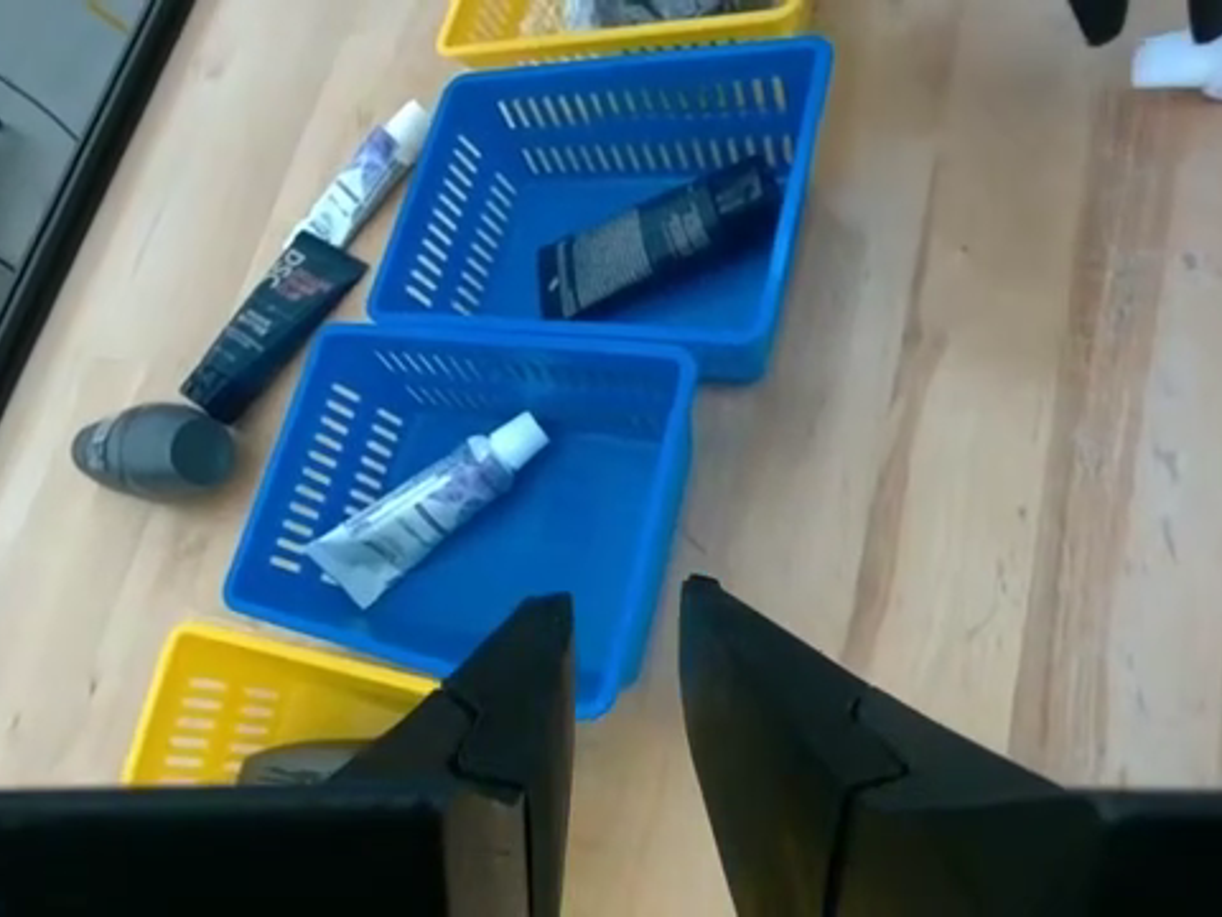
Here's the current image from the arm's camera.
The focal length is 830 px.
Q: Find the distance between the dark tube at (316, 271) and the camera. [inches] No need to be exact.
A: 16
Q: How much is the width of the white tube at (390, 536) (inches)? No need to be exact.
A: 1
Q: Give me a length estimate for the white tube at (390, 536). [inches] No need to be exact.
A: 4
